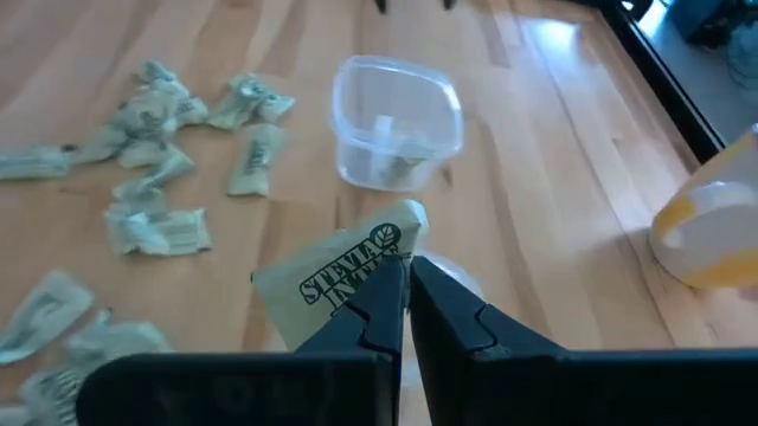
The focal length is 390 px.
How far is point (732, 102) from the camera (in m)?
2.30
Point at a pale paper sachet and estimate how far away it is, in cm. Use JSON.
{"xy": [306, 284], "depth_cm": 10.7}
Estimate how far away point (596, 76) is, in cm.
43.7
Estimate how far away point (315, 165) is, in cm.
27.7
